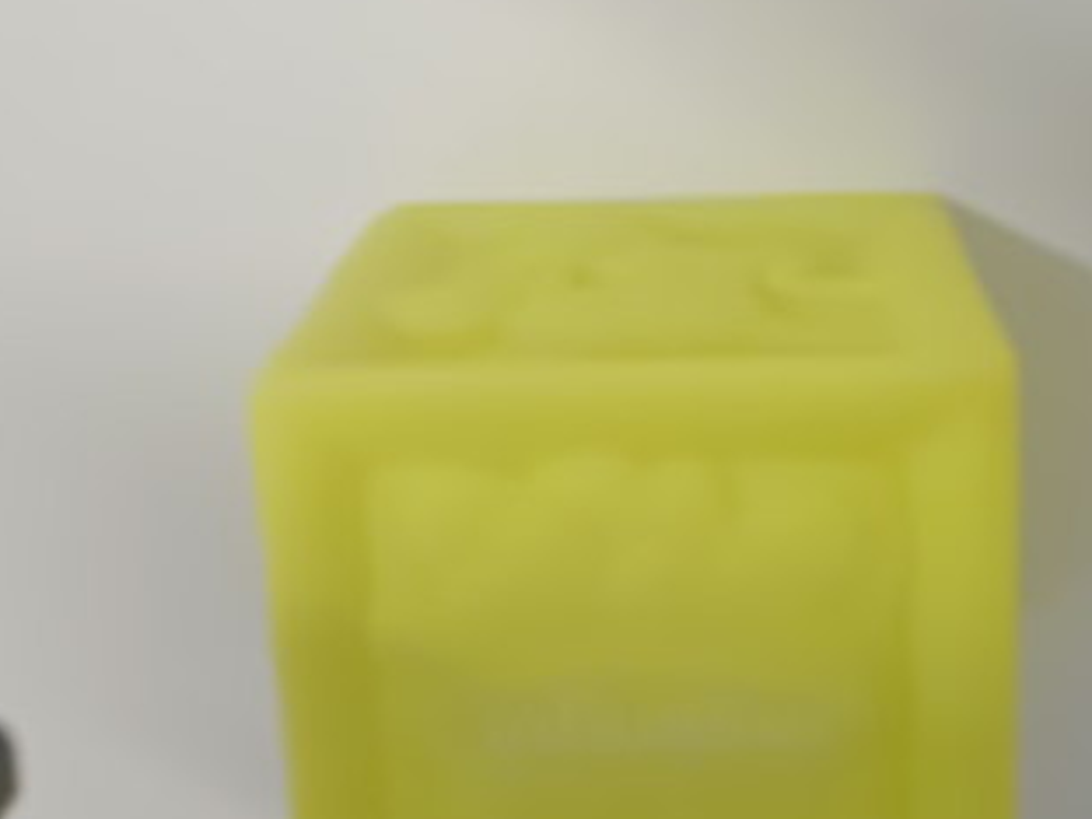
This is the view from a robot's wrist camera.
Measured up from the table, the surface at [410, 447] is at 5 cm.
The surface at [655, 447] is 5 cm above the table.
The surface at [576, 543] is 5 cm above the table.
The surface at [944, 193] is 0 cm above the table.
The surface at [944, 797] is 5 cm above the table.
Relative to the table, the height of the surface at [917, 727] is 5 cm.
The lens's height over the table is 17 cm.
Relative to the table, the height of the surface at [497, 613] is 5 cm.
